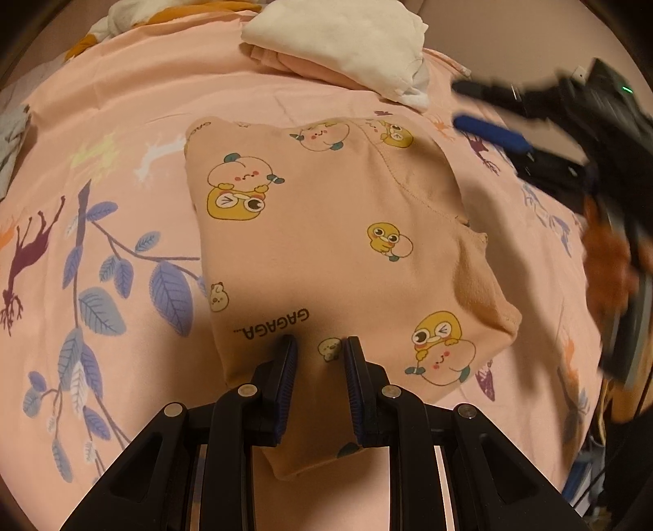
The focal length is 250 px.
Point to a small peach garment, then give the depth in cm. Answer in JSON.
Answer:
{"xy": [326, 244], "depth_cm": 12.2}

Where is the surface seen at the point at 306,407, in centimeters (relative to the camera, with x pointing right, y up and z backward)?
(-0.8, -5.6, -10.0)

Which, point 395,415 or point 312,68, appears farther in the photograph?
point 312,68

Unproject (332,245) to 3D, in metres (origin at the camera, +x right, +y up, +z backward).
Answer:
(0.003, 0.017, -0.123)

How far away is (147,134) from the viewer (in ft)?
0.555

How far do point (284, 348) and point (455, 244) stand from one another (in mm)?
113

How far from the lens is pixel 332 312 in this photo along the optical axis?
112 millimetres

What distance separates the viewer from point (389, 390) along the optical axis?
76 millimetres

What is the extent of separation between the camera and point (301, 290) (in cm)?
11.0

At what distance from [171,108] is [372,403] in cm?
32.3

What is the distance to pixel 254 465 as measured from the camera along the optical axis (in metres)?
0.092

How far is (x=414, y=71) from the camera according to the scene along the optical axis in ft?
0.860

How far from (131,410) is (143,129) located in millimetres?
252

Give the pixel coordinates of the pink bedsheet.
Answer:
(122, 122)

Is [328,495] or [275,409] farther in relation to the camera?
[328,495]

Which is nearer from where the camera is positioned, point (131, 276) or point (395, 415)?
point (395, 415)

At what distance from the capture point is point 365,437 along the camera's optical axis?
64 mm

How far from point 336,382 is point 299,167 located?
118 mm

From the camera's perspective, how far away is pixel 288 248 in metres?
0.116
